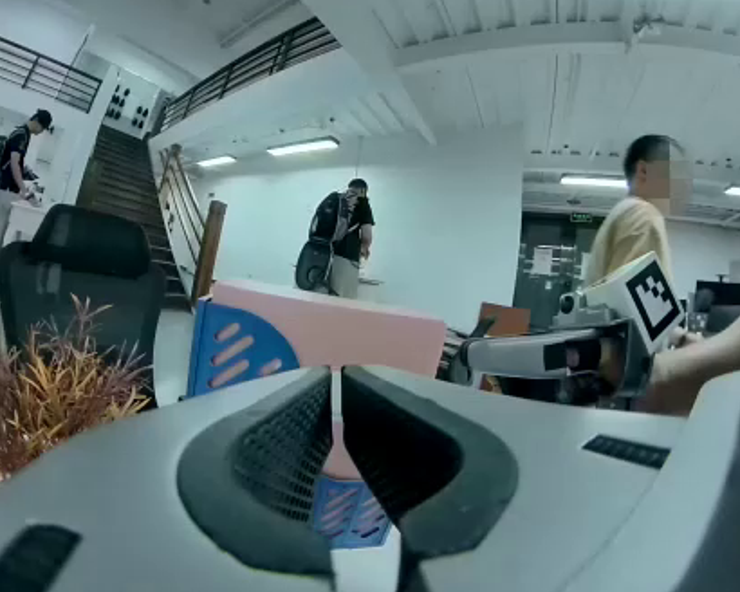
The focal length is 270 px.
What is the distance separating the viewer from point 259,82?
2.348 meters

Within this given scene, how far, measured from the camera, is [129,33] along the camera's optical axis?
8.810 ft

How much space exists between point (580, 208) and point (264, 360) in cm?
471.7

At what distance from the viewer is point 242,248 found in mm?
4045

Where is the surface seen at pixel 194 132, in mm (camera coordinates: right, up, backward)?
(-2780, 2509, -3217)

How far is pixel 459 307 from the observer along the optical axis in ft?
8.864

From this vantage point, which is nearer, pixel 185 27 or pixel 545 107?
pixel 545 107

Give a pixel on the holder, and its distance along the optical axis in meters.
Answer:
(235, 349), 0.239 meters

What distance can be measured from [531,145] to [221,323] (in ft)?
12.222

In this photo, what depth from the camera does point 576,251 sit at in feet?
14.143

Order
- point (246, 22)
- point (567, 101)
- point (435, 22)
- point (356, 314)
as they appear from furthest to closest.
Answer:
point (246, 22) > point (567, 101) > point (435, 22) > point (356, 314)

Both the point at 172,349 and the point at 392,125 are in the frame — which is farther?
the point at 392,125

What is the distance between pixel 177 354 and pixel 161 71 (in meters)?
7.249

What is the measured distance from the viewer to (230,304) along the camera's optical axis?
0.232 metres

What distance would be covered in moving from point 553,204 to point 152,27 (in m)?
8.984

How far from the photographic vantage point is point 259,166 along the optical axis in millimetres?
3971

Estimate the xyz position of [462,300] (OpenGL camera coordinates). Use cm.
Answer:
(91.2, -6.0, -268.7)

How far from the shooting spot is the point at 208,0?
2868 mm
